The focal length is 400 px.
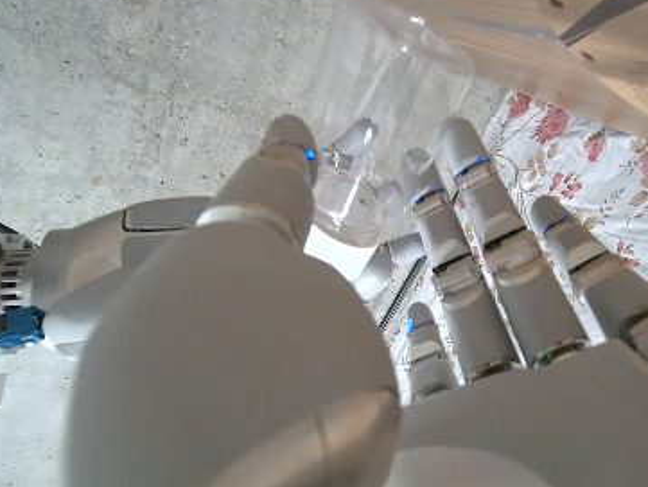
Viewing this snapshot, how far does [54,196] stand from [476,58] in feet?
2.336

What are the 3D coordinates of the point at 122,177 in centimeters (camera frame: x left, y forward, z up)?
(31.4, 75.1, 9.5)

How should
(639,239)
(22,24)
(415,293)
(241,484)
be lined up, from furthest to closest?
(415,293) > (22,24) > (639,239) > (241,484)

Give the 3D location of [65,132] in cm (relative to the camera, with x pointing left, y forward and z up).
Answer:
(36.7, 70.5, 14.6)

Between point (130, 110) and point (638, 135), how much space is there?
2.471 feet

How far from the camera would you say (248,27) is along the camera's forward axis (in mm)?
696

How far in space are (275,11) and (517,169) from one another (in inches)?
18.64

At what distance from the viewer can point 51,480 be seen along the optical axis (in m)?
0.994

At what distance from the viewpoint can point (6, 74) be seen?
2.159ft

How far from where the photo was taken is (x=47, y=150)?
70.8 cm

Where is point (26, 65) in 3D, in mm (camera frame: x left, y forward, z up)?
(385, 659, 215)

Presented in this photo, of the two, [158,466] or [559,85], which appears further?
[559,85]

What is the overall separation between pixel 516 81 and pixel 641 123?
24.2 cm

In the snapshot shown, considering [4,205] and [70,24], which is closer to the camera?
[70,24]

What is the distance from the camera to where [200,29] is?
0.683 m

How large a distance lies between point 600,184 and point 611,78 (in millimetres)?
467

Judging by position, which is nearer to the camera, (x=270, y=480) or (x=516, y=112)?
(x=270, y=480)

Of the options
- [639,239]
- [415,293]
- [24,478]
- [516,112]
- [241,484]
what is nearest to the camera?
[241,484]

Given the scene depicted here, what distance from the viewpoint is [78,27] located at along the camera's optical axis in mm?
652

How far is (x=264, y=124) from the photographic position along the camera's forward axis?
0.766 m

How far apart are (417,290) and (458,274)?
738 millimetres

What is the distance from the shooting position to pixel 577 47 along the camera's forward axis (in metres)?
0.168

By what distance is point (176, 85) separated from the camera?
0.708m
